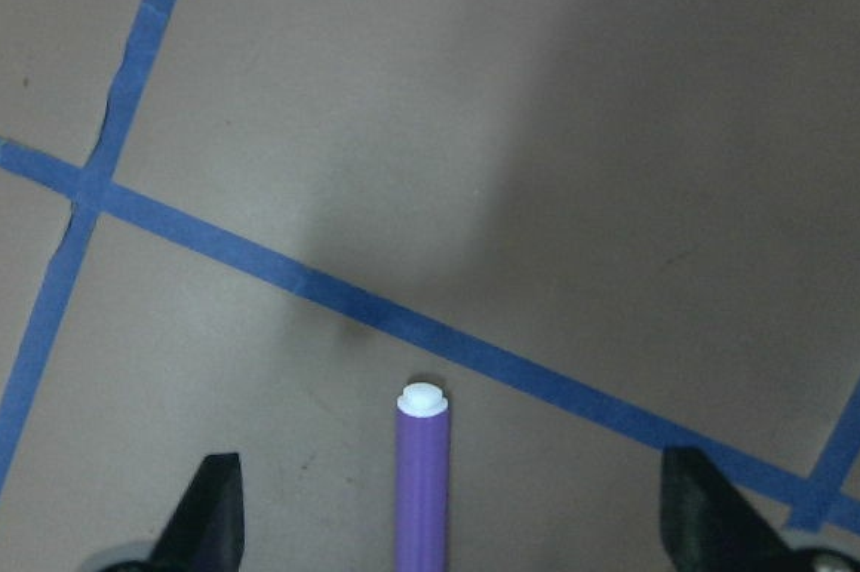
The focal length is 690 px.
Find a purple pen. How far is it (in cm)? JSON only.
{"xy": [421, 405], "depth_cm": 20.4}
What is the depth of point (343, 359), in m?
0.214
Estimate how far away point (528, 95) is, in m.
0.200
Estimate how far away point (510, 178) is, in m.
0.203
